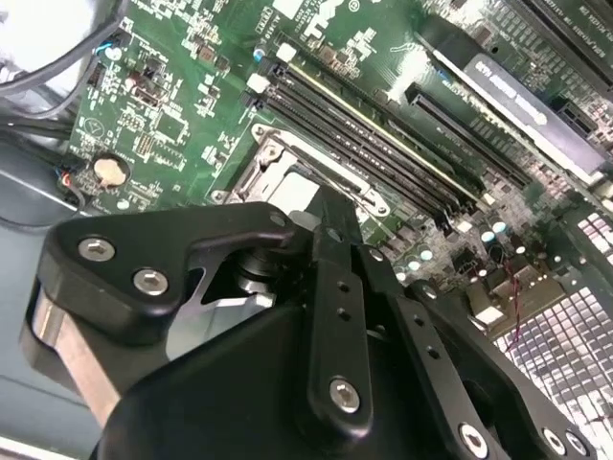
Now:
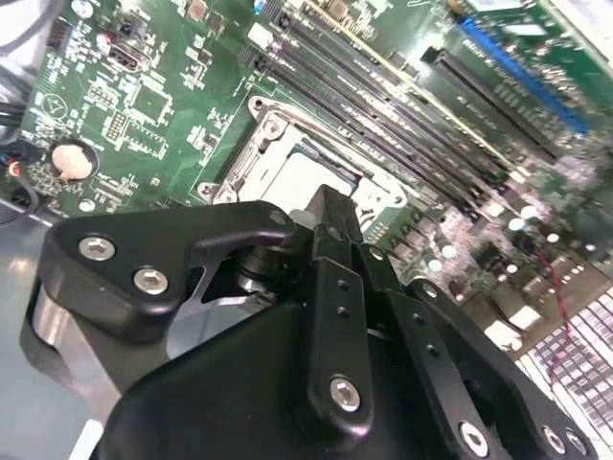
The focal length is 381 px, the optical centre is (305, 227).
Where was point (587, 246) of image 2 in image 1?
[555, 258]
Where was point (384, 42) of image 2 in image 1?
[368, 81]
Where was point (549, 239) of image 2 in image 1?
[517, 250]
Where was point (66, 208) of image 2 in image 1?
[107, 205]
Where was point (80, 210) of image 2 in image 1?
[117, 207]
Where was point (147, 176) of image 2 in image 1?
[169, 184]
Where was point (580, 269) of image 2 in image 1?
[544, 278]
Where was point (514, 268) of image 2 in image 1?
[485, 272]
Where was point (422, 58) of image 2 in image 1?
[404, 95]
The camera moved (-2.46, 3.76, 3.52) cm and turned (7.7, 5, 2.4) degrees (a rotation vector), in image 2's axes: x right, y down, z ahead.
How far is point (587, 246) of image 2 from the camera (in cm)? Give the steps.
In image 1: (555, 258)
Lens distortion: small
Corrected for the turn = (555, 258) rotated by (-7.7, -5, -2.4) degrees = (516, 298)
Shift in x = 516 - 587 = -71 px
Pixels from centre = 516 - 305 = 211 px
Depth = (focal length · move right - pixels from centre · move ahead) / shift = (381 · (-2.46) - 211 · 3.52) / (-71) = (-937.26 - 742.72) / (-71) = -1679.98 / (-71) = 23.7 cm
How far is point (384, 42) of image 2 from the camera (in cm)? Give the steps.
In image 1: (368, 81)
Lens distortion: small
Corrected for the turn = (368, 81) rotated by (-7.7, -5, -2.4) degrees = (328, 137)
Shift in y = 137 - 42 = 95 px
Pixels from centre = 137 - 227 = -90 px
Depth = (focal length · move down - pixels from centre · move ahead) / shift = (381 · 3.76 - (-90) · 3.52) / 95 = (1432.56 - (-316.8)) / 95 = 1749.36 / 95 = 18.4 cm
